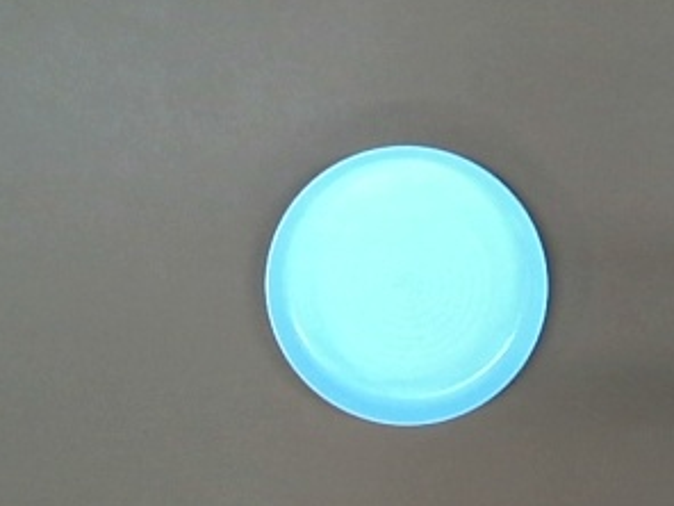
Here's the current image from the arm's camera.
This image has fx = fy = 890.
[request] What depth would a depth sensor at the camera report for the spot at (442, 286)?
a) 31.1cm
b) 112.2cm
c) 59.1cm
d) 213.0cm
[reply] c
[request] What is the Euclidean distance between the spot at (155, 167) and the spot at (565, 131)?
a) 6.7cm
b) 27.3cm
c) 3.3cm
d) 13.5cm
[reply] b
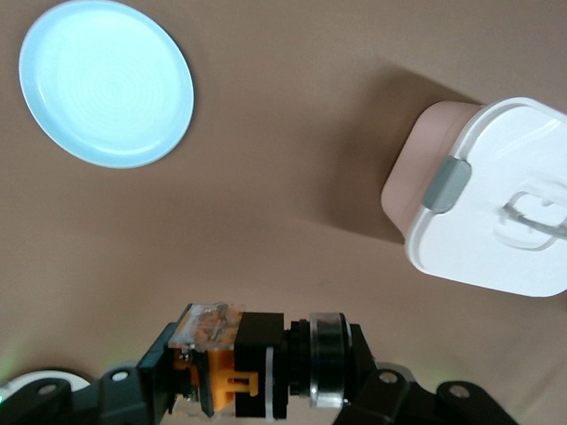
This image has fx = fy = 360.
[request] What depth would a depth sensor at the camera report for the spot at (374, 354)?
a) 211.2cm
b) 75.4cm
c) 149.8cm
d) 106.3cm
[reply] b
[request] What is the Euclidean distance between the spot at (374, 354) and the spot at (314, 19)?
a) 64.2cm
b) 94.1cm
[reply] a
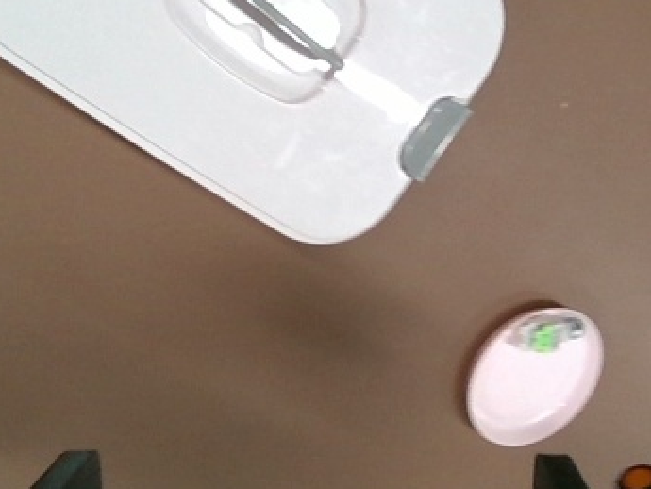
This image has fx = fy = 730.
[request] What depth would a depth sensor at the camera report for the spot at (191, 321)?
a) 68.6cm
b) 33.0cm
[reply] a
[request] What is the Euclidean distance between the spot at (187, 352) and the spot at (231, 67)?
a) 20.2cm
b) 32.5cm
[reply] b
